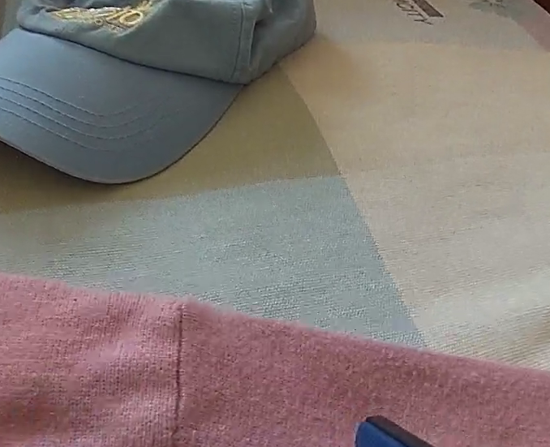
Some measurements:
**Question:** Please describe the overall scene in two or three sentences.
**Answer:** Several items rest on a fabric surface patterned with large blocks of beige, tan and pale blue-green. A blue-grey cap lies at the upper left, and a pink knitted textile stretches across the bottom of the view. A small part of a dark blue object is visible at the bottom edge.

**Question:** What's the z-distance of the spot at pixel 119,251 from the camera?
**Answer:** Roughly 24.6 centimetres.

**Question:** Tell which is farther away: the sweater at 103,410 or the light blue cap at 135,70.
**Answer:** The light blue cap.

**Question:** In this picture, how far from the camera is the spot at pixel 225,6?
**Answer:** Roughly 31.7 centimetres.

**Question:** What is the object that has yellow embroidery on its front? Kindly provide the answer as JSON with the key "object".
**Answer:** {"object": "baseball cap"}

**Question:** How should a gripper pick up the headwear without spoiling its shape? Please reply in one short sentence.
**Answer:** Grasp it gently by the edge of the brim and avoid crushing the crown.

